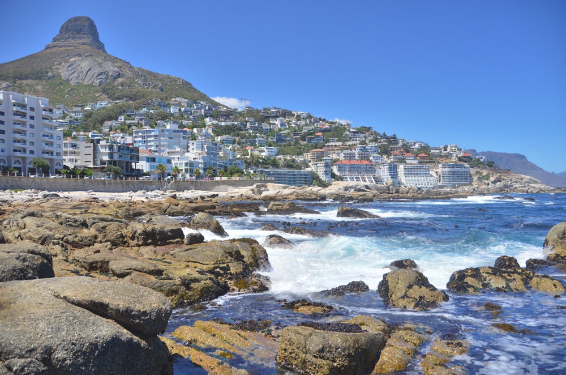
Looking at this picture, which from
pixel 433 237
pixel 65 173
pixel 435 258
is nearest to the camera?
pixel 435 258

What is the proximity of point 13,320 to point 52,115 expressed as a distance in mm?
72844

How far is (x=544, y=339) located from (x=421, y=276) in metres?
3.94

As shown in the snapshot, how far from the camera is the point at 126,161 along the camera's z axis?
79.7 m

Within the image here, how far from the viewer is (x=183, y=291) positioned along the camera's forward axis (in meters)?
10.9

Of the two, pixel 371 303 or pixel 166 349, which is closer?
pixel 166 349

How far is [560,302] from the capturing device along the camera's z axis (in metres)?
11.4

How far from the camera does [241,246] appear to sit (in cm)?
1596

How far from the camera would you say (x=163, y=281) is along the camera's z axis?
10734 millimetres

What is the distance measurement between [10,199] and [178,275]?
118 ft

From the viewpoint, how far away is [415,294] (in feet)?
37.3

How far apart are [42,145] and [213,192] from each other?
97.1ft

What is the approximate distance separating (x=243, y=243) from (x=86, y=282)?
1099 centimetres

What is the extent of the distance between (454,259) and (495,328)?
896 cm

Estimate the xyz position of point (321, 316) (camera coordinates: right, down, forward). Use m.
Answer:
(1.00, 3.40, 9.77)

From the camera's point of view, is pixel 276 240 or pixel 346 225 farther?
pixel 346 225

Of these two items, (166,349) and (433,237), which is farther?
(433,237)

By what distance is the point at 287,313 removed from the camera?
10070mm

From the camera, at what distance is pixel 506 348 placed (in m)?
8.18

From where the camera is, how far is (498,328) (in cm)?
924

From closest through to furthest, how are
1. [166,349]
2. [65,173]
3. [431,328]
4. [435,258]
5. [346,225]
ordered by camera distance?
[166,349]
[431,328]
[435,258]
[346,225]
[65,173]

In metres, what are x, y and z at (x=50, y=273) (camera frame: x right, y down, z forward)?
(-4.30, 1.58, 6.87)

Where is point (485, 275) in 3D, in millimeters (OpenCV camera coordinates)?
(7364, 3203, 13531)
